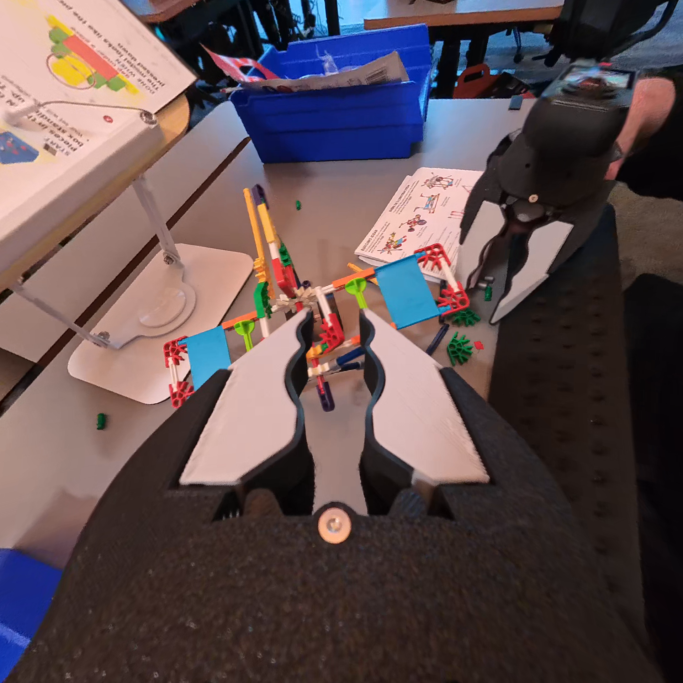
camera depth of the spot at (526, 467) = 6.5 centimetres
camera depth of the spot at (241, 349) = 33.0 centimetres
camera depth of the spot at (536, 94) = 175.8 centimetres
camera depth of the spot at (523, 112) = 48.6 centimetres
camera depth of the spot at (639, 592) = 17.5 centimetres
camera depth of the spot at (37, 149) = 21.8 centimetres
